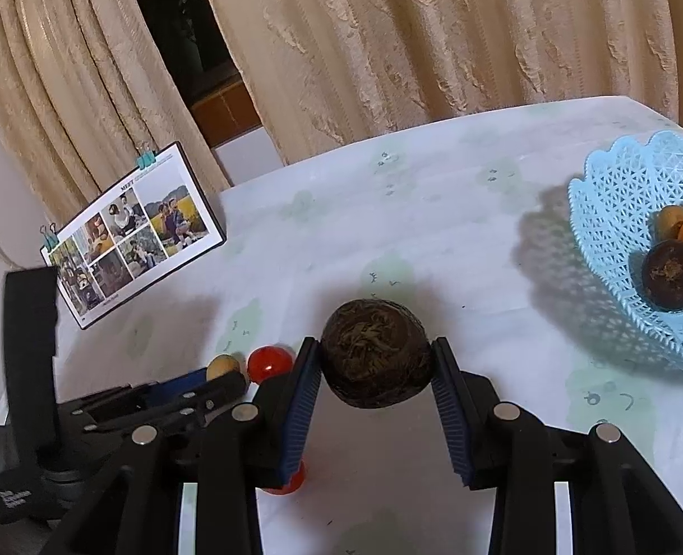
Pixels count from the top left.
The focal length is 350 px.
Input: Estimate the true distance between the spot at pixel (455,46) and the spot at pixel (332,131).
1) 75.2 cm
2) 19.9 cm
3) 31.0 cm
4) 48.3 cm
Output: 3
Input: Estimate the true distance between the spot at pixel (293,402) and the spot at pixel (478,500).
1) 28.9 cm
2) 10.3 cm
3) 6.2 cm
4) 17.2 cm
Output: 2
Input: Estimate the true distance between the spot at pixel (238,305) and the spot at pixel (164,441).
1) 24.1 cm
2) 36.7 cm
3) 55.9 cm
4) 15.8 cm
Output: 1
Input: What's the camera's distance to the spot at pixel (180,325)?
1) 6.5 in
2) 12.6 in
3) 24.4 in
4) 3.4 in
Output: 2
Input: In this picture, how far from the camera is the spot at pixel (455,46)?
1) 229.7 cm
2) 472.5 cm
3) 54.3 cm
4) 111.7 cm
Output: 3
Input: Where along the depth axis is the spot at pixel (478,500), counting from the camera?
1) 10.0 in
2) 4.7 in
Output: 2
